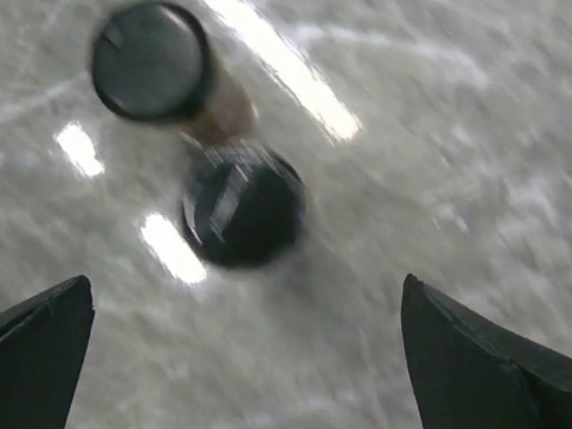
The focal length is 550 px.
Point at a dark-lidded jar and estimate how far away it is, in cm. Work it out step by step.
Pixel: (160, 74)
Opposite edges: (117, 114), (214, 50)
Apparent span = √((214 − 117)² + (114 − 50)²) = 116 px
Real span ≈ 3.7 cm
Distance from the camera = focal length × real span / apparent span = 550 × 3.7 / 116 = 17.5 cm
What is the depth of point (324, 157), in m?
0.271
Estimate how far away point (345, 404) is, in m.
0.274
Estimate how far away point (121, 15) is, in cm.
17.5
